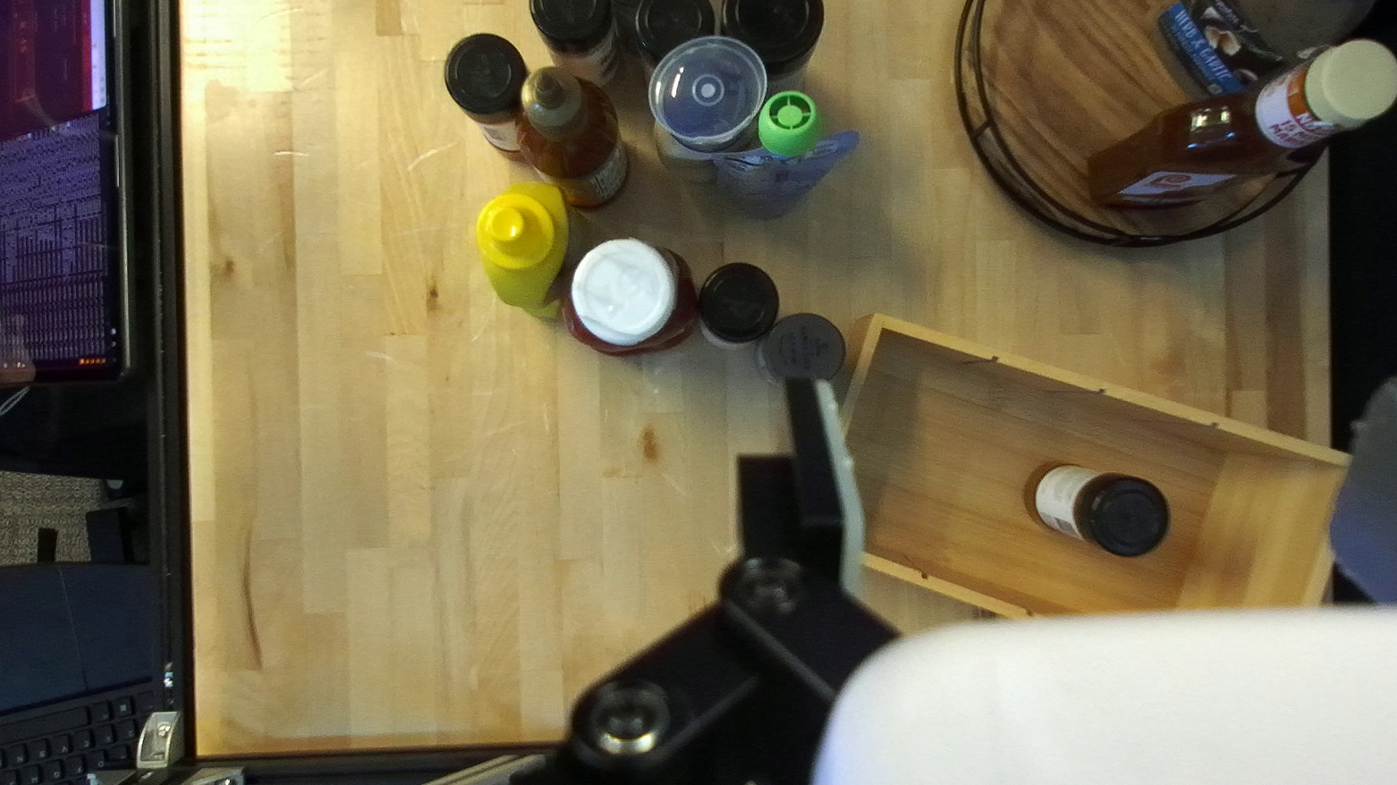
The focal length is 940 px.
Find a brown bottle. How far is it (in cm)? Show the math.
Location: (572, 146)
Opposite edges: (521, 149), (618, 125)
Apparent size = sqrt((618 - 521)^2 + (149 - 125)^2) = 100 px
True size ≈ 5.5 cm
Distance from the camera = focal length * true size / apparent size = 940 * 5.5 / 100 = 51.7 cm
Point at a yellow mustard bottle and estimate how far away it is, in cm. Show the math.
Location: (525, 230)
Opposite edges: (477, 240), (566, 254)
Apparent size = sqrt((566 - 477)^2 + (254 - 240)^2) = 90 px
True size ≈ 4.7 cm
Distance from the camera = focal length * true size / apparent size = 940 * 4.7 / 90 = 49.1 cm
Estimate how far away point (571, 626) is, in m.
0.627
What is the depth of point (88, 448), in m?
0.932
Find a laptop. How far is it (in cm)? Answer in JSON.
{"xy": [18, 682], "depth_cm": 81.5}
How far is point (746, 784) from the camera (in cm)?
11.5
